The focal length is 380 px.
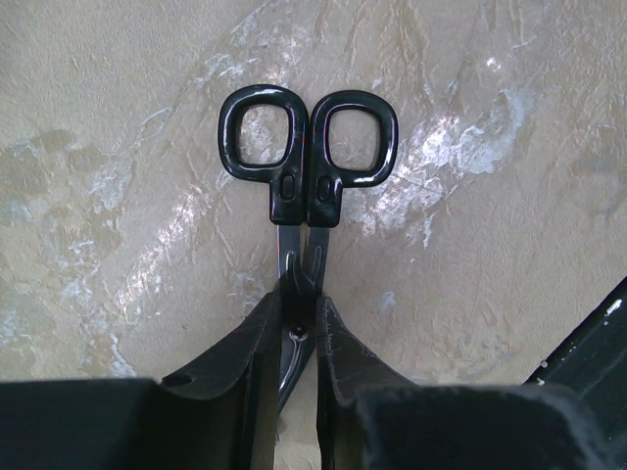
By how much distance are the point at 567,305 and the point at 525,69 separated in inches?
3.65

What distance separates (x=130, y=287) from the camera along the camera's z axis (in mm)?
150

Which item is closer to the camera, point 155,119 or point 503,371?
point 155,119

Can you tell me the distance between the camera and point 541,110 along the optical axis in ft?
0.438

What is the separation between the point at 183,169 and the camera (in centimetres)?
13.8

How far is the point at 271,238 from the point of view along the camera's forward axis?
0.475 ft

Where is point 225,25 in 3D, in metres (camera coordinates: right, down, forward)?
(-0.031, -0.071, 0.126)

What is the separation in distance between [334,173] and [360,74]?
0.035 m

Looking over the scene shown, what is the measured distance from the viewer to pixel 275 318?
4.59 inches

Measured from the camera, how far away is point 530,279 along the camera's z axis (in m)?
0.150

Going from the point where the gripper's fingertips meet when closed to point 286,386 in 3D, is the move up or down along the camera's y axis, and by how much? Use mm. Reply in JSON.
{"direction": "down", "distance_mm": 37}

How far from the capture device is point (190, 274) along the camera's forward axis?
0.148m

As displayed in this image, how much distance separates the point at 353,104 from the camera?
0.131 m

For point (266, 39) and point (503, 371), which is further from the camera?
point (503, 371)

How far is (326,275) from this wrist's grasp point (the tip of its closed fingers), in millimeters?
15

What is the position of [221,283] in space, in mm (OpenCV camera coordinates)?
(-38, 18, 149)

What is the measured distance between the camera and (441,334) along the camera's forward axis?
0.155 metres

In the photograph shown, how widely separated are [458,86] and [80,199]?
0.142 m

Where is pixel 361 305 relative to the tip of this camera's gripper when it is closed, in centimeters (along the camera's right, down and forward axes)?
(2.5, 0.3, 0.4)

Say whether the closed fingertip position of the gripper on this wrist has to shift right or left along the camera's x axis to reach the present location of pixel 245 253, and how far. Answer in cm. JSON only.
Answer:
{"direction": "left", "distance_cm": 2.0}

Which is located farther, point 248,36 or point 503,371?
point 503,371

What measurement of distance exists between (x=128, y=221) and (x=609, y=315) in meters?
0.191

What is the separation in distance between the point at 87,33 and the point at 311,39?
75 millimetres

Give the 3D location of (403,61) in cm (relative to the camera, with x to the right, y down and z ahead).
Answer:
(2.8, -6.0, 12.9)

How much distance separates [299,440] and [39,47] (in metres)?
0.181
